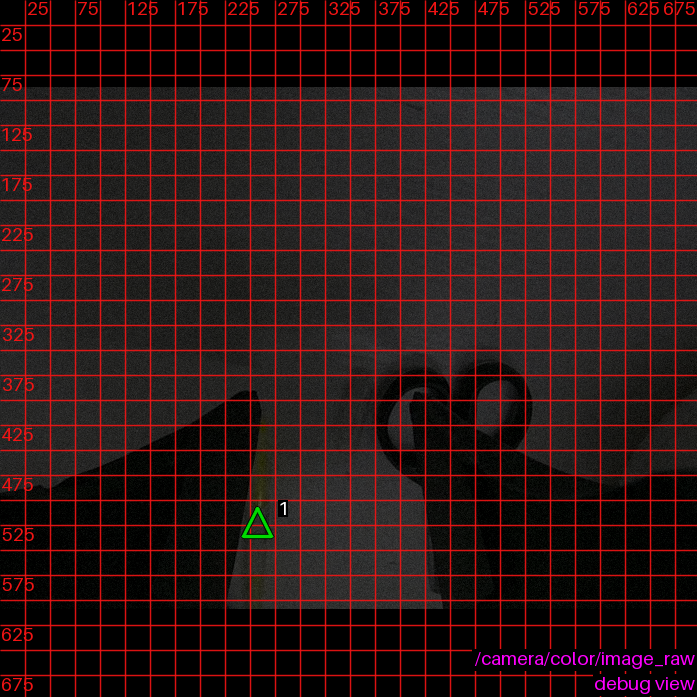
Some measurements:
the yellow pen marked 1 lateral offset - left: 3.8 centimeters
